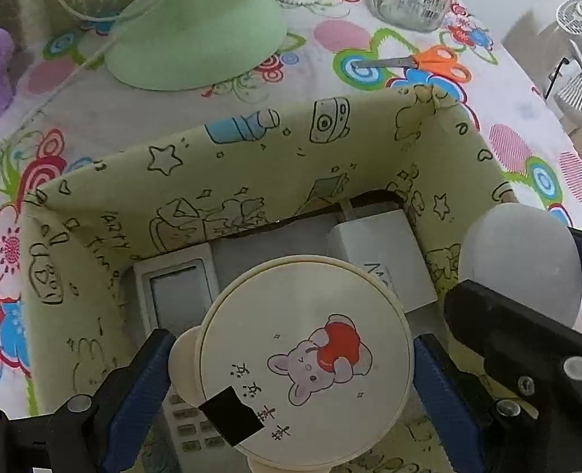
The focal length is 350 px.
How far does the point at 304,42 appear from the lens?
276mm

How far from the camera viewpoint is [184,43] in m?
0.241

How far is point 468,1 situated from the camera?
0.432 metres

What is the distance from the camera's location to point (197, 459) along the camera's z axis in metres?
0.136

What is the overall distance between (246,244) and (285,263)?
0.289ft

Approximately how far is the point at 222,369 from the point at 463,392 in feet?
0.236

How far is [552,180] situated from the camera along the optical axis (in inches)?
9.86

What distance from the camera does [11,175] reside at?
0.210m

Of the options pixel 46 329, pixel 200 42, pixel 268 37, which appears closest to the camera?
pixel 46 329

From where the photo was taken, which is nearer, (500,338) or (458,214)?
(500,338)

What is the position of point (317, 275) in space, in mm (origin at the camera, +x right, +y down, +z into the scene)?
(9, 13, 113)

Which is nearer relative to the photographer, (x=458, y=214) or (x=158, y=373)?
(x=158, y=373)

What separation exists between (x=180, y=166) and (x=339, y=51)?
224 mm

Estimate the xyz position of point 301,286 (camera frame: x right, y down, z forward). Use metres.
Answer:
(0.004, 0.016, 0.111)

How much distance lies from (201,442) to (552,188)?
334mm

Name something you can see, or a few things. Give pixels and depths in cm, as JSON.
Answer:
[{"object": "white remote control", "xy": [175, 298], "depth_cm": 16.4}, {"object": "round cream case", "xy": [304, 361], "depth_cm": 10.4}, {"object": "white charger block", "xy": [377, 242], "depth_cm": 17.6}, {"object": "open yellow-green fabric box", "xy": [231, 170], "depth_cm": 13.4}]

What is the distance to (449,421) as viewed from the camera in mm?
76

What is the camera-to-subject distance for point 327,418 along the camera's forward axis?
0.099m
